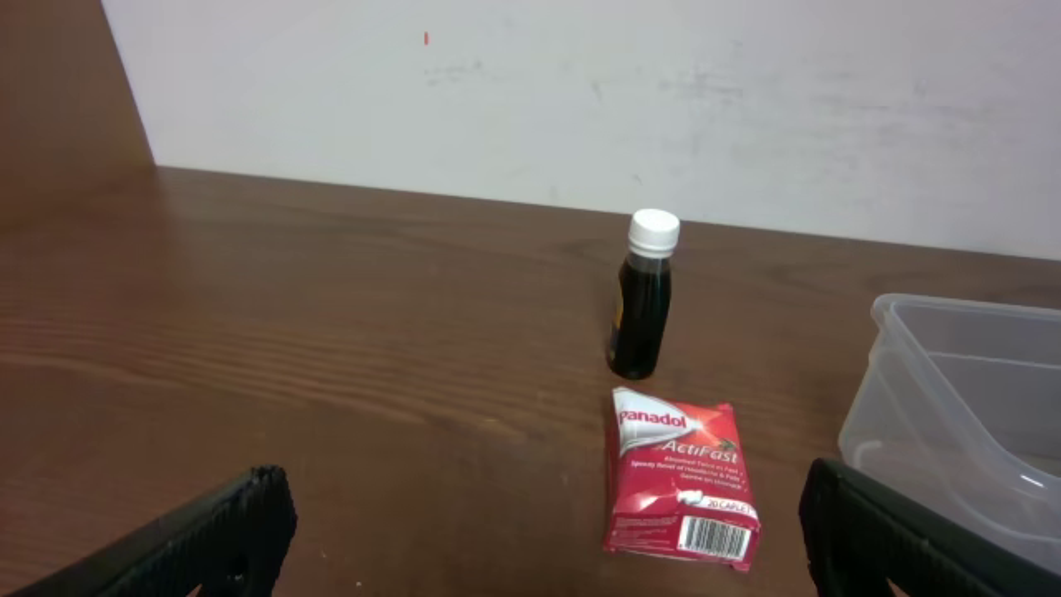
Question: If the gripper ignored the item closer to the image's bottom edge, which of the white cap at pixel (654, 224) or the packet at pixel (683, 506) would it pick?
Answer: The white cap.

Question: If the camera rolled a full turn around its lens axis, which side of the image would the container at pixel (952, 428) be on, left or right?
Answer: Right.

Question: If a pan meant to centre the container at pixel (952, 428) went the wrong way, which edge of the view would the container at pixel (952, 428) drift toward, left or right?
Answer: Right.

